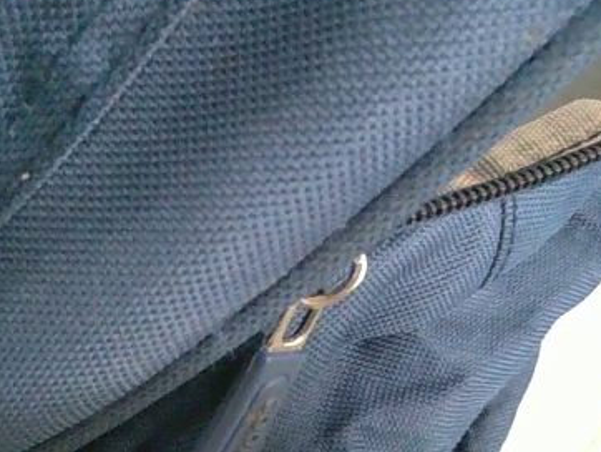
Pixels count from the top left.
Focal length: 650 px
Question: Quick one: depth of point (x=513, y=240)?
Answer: 4.4 in

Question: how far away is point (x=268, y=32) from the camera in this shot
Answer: 2.5 in

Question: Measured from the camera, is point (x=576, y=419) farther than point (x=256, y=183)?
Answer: yes

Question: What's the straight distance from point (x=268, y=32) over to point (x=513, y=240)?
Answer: 2.5 in

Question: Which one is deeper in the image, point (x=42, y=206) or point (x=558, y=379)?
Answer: point (x=558, y=379)

